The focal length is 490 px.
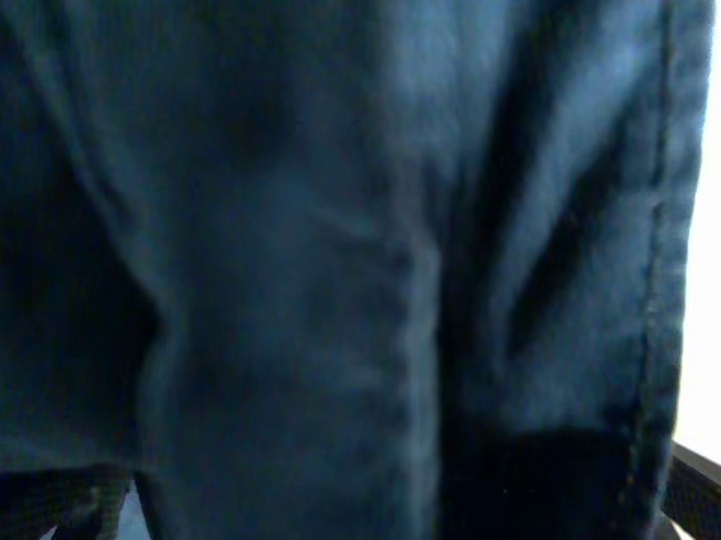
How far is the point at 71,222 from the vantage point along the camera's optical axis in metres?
0.08

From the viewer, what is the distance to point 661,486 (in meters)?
0.07

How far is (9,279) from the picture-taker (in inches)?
3.13

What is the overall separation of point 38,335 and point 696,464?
10.4cm

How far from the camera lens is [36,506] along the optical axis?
6.8 centimetres

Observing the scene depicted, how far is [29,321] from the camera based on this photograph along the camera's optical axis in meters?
0.08

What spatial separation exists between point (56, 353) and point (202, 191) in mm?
37

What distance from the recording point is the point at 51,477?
7.1 cm

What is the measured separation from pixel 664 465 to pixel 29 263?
10.6 centimetres

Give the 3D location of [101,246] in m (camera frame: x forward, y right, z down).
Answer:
(0.080, -0.043, -0.004)

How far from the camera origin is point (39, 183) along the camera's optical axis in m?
0.08

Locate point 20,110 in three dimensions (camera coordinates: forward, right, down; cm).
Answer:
(7.6, -5.3, -2.5)

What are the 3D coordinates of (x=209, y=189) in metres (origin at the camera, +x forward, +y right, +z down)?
(0.075, -0.023, -0.012)

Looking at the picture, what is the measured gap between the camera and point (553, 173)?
0.239ft

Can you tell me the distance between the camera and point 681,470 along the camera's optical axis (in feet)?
0.23
